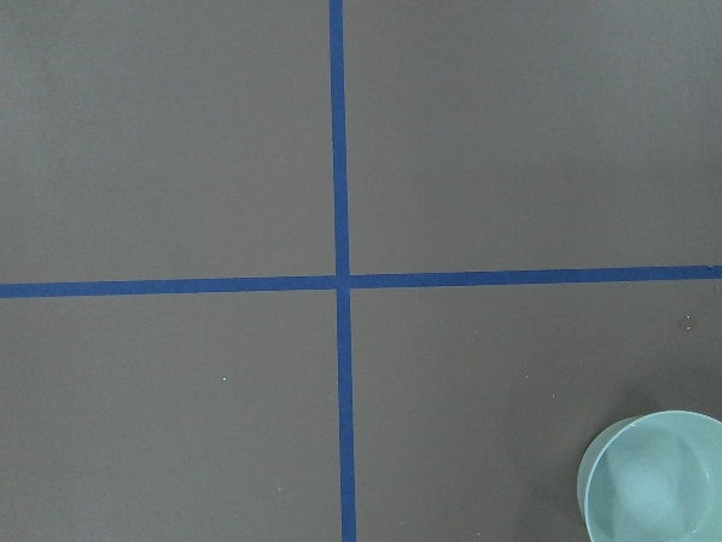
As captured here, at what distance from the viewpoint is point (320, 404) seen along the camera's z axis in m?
0.400

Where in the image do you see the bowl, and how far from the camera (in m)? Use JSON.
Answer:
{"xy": [668, 488], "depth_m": 0.394}

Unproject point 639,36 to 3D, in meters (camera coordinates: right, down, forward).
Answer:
(0.210, -0.177, 0.420)

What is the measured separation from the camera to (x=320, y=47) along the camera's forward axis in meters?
0.420

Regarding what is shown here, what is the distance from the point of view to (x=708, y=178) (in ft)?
1.354

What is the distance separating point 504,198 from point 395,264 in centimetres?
9.4

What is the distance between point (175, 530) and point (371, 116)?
1.077 ft

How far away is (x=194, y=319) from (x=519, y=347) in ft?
0.771

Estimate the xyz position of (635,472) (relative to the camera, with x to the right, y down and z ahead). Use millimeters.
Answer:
(195, 143, 395)

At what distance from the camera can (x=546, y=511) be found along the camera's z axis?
395 mm

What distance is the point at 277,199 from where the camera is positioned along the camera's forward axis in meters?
0.411

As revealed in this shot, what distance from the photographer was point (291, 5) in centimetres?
42.2

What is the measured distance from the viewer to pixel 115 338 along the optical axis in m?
0.404

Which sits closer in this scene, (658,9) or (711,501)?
(711,501)

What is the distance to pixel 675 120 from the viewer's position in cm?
41.6

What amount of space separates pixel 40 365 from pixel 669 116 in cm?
49.5
